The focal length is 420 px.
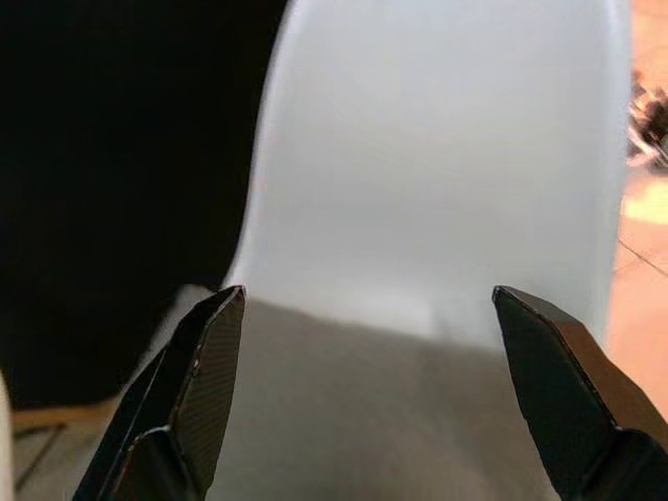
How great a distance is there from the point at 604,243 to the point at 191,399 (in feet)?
1.184

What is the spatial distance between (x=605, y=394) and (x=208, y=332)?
0.072m

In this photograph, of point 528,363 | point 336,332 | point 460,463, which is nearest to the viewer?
point 528,363

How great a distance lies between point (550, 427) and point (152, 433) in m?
0.073

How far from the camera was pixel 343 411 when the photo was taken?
0.325 metres

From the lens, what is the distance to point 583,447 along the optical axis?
0.075 meters

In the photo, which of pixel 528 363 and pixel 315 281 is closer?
pixel 528 363

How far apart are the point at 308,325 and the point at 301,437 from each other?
11.4cm

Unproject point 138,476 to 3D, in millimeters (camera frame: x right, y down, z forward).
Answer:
(-29, 34, 63)

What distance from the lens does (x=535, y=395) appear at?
0.090m

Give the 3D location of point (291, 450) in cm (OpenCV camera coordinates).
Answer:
(-3.0, 14.6, 30.4)

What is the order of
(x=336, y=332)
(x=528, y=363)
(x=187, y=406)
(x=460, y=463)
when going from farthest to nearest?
(x=336, y=332) → (x=460, y=463) → (x=528, y=363) → (x=187, y=406)

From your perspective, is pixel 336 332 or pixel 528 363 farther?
pixel 336 332

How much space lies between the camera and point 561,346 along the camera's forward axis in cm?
8.1

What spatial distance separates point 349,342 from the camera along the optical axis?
38.4 cm

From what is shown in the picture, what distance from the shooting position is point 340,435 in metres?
0.311

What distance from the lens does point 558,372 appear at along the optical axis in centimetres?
8.1

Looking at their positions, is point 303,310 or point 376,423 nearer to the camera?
point 376,423

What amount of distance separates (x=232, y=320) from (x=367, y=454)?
24.2 cm

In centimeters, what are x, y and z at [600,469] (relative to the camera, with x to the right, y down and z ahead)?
(4.5, 3.8, 7.2)

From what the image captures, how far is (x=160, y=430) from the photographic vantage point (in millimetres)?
67

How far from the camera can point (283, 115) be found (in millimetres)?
437
